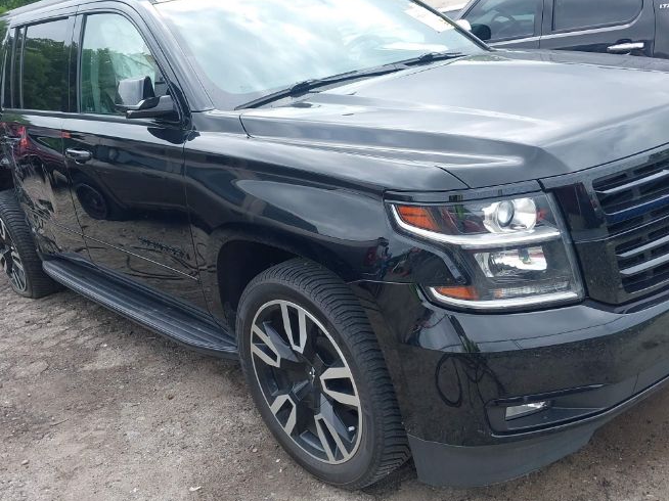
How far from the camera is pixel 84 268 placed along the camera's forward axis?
174 inches

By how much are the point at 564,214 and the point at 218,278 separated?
1.50 m

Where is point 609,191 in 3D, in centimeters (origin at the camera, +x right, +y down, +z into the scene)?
(79, -17, 218)

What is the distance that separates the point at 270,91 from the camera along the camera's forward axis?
3.17 metres

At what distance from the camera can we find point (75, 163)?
3.89m

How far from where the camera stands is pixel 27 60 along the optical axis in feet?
15.1

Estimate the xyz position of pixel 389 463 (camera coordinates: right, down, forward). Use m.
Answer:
(0.18, 0.71, 2.55)

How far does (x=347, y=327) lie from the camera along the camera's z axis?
244 cm

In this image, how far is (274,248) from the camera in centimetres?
283

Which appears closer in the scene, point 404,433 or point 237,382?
point 404,433

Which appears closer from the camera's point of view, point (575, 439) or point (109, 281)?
point (575, 439)

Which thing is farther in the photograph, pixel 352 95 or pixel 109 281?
pixel 109 281

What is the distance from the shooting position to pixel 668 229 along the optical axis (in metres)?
2.32

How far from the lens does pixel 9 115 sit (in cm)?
474

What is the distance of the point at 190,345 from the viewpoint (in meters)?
3.31

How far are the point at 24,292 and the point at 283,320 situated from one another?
11.2 feet

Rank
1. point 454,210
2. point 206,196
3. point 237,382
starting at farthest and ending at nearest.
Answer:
1. point 237,382
2. point 206,196
3. point 454,210

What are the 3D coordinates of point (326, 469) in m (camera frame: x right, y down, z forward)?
(-0.03, 0.80, 2.80)

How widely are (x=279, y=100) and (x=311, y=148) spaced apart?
1.94 feet

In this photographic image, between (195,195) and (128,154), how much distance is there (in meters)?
0.58

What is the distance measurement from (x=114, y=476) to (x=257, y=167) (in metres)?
1.49

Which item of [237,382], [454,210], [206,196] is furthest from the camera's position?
[237,382]

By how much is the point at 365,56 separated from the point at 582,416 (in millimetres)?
1964
